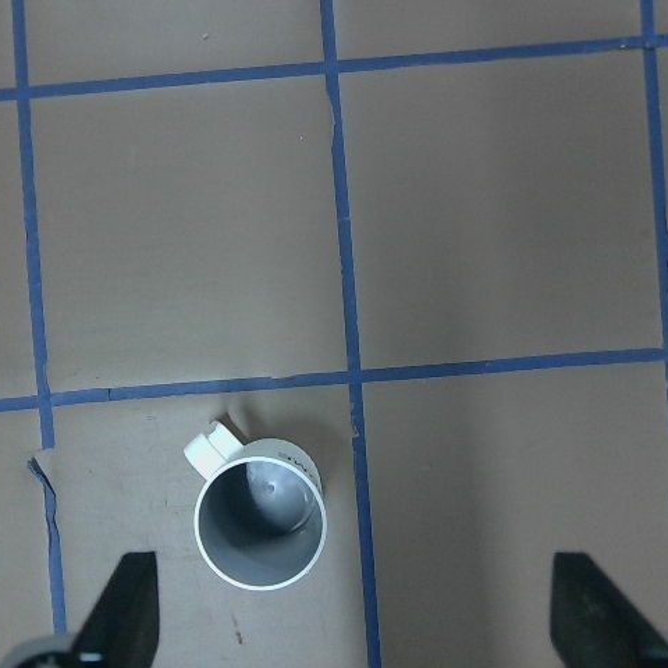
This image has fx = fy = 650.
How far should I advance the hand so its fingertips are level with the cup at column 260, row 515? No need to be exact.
Roughly 33 cm.

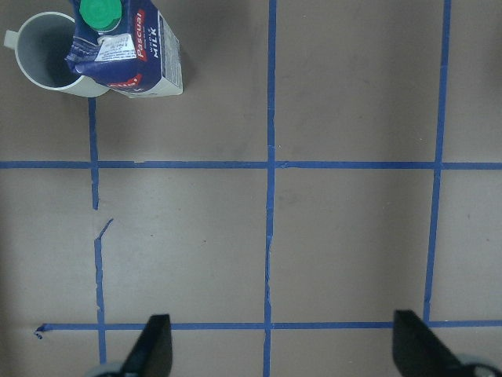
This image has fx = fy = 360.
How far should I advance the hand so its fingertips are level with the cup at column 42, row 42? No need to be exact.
Roughly 29 cm.

